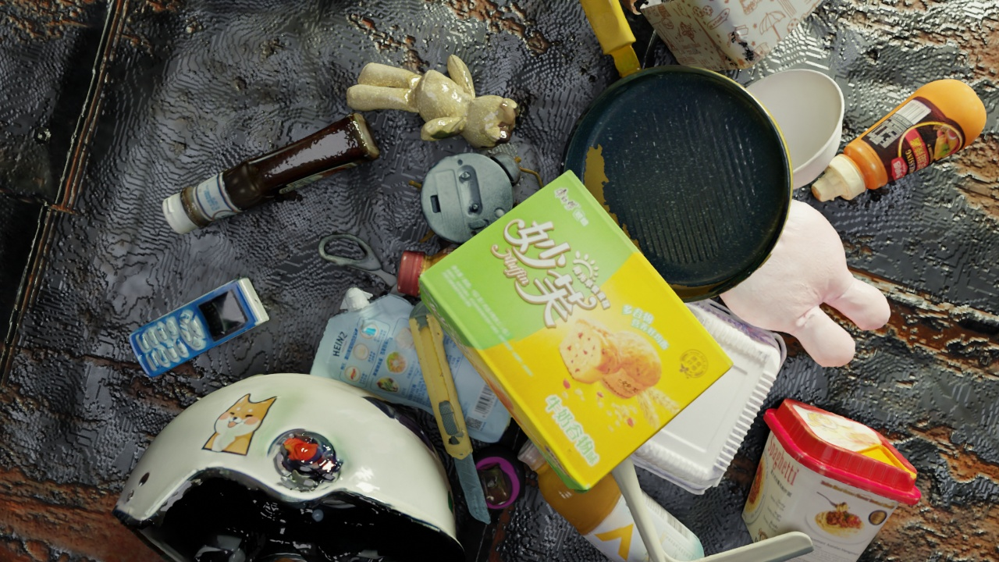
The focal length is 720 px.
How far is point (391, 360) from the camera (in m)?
0.645
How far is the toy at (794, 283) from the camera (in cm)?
65.2
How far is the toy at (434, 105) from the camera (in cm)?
65.2
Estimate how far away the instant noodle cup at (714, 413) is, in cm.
65.8
